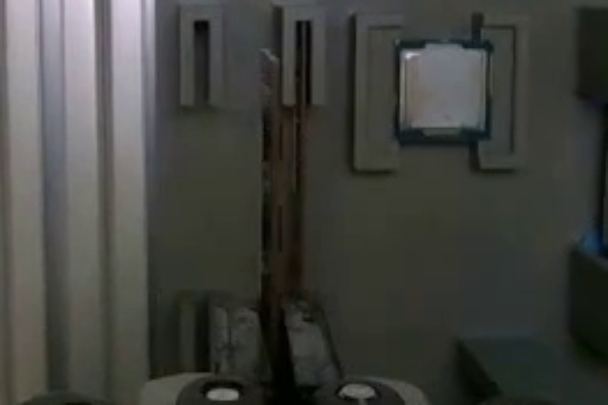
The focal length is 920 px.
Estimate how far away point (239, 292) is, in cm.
34.9
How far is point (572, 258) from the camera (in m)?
0.350
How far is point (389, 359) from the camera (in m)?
0.352
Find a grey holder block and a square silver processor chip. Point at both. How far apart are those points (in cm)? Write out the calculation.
Grey holder block: pixel (377, 31), depth ~ 33.3 cm
Square silver processor chip: pixel (440, 72), depth ~ 33.1 cm
Offset in the image plane ~ 2.7 cm
Depth offset = 33.3 - 33.1 = 0.2 cm
Total distance = sqrt(offset in the image plane**2 + depth offset**2) = sqrt(2.7**2 + 0.2**2) = 2.7 cm
